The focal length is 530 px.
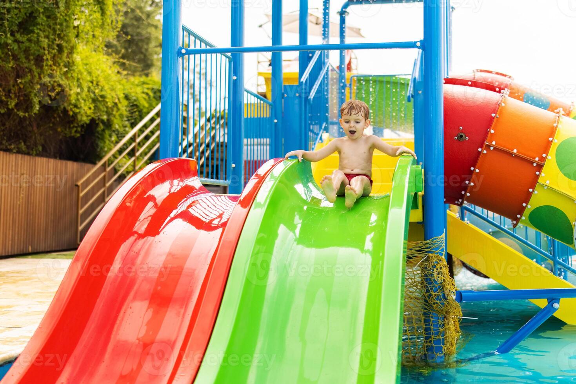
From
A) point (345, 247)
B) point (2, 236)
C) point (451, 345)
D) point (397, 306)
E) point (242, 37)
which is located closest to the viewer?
point (397, 306)

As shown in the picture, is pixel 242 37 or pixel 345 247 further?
pixel 242 37

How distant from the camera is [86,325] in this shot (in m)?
2.66

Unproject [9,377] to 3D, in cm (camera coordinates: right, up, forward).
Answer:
(-127, -85, 241)

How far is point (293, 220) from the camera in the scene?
326 centimetres

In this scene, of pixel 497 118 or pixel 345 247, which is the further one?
pixel 497 118

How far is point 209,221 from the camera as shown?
333 centimetres

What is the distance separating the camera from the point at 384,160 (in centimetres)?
533

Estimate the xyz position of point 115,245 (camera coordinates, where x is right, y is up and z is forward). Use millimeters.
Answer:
(-969, -301, 2961)

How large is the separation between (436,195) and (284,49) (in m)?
1.57

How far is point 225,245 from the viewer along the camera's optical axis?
2.84 m

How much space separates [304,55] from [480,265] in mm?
3615

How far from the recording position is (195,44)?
4.48 meters

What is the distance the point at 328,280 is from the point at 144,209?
1.23 m

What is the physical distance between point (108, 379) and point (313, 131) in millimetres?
5039

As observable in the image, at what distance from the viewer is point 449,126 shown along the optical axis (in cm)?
425

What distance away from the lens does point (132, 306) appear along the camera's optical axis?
109 inches

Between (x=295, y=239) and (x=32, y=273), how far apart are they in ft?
18.1

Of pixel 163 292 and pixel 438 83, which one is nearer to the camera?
pixel 163 292

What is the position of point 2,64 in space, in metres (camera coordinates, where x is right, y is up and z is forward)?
(-4.64, 2.08, 8.58)

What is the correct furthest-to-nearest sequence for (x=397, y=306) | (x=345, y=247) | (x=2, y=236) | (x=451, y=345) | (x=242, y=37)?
(x=2, y=236) → (x=242, y=37) → (x=451, y=345) → (x=345, y=247) → (x=397, y=306)

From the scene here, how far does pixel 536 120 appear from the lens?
163 inches

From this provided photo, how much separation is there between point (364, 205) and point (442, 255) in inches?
28.5
